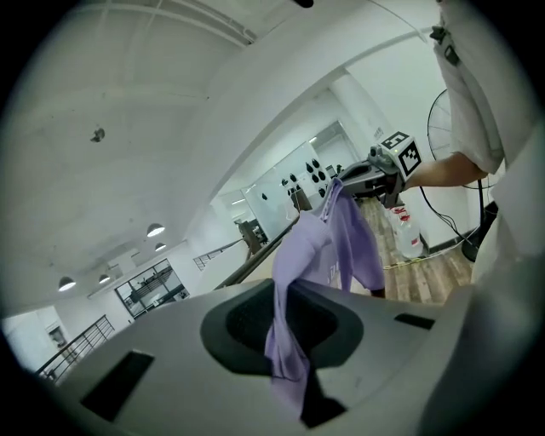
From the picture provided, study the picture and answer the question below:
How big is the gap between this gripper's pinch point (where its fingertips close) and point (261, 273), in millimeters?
706

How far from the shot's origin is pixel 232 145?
171.0 cm

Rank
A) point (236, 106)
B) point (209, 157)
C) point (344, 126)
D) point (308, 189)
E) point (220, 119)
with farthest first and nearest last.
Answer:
point (308, 189) > point (344, 126) > point (209, 157) > point (220, 119) > point (236, 106)

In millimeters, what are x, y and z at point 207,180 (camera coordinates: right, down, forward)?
(-1356, -727, 2351)

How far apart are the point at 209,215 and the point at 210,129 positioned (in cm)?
230.1

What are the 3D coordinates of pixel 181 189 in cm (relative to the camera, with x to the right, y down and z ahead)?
(-251.4, -72.4, 298.3)

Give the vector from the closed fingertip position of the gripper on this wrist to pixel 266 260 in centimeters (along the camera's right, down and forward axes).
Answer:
(-6.0, 23.5, 70.1)

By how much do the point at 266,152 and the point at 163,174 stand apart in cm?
293.8

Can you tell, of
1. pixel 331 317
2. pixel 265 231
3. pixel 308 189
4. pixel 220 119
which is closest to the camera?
pixel 331 317

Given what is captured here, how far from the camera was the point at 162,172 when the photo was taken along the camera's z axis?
260.9 centimetres

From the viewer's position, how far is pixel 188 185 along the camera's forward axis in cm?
275.8

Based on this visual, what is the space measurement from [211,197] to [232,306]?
3.28m

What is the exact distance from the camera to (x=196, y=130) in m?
1.98

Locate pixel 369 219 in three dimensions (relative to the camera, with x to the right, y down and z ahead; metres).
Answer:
(2.134, 0.070, 2.526)

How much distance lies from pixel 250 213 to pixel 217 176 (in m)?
2.23

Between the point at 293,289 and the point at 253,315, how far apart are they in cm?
3.4

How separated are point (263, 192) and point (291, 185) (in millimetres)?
1115

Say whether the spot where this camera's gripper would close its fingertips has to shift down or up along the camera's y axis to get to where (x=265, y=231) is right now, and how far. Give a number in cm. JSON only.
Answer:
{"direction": "down", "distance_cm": 45.6}

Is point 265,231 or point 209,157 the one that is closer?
point 209,157

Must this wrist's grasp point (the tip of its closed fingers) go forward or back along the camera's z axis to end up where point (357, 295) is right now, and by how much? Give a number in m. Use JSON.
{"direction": "back", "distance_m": 0.047}

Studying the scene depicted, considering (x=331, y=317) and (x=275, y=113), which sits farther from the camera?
(x=275, y=113)

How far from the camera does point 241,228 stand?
8.360ft

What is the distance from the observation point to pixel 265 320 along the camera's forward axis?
0.276 ft

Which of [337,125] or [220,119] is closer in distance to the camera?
[220,119]

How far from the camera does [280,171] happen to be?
3.70 meters

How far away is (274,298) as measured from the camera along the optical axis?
0.308 feet

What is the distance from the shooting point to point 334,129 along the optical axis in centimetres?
277.5
